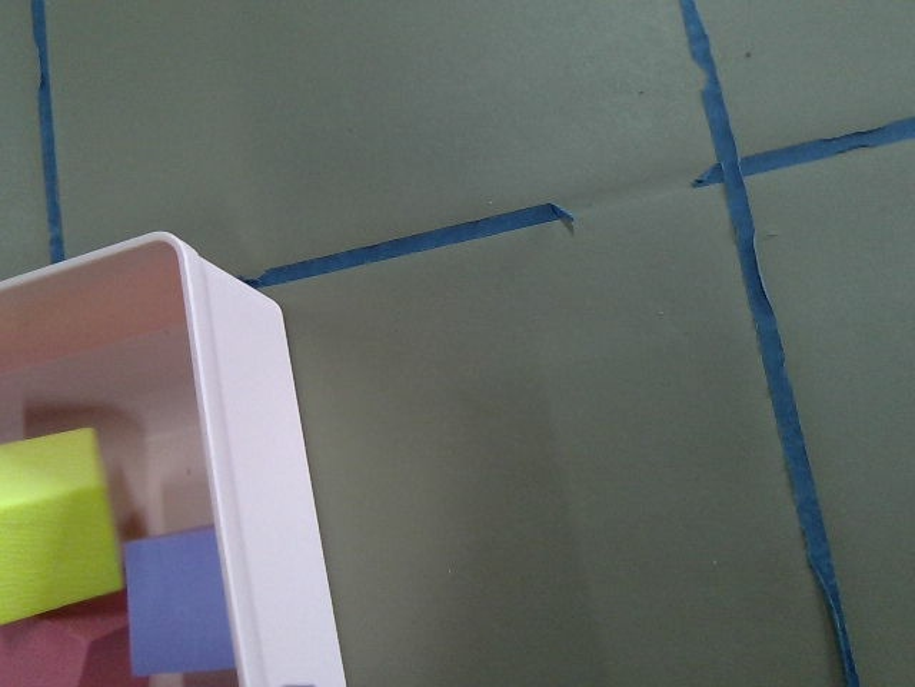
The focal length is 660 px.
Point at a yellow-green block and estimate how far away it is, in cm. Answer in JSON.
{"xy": [59, 537], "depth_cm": 31.4}
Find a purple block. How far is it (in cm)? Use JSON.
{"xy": [176, 594], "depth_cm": 30.2}
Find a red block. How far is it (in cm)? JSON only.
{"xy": [75, 644], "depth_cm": 31.2}
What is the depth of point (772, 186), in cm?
33.2
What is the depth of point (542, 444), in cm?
34.1
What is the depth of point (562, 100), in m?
0.359
